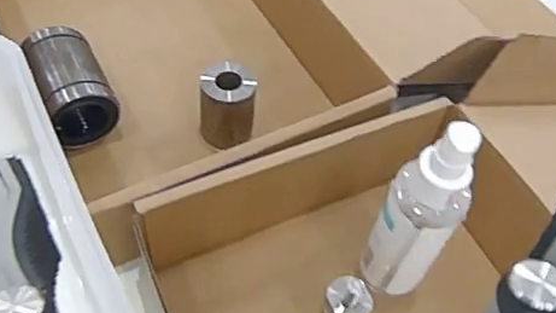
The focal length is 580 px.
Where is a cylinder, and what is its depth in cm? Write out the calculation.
Position in the image: (82, 108)
Edges: (44, 26), (97, 139)
Apparent size = sqrt((97 - 44)**2 + (139 - 26)**2) = 125 px
Actual size ~ 8.4 cm
Depth = focal length * actual size / apparent size = 580 * 8.4 / 125 = 39.0 cm
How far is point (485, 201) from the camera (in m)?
0.37
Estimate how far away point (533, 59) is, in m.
0.39
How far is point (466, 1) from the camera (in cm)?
56.2
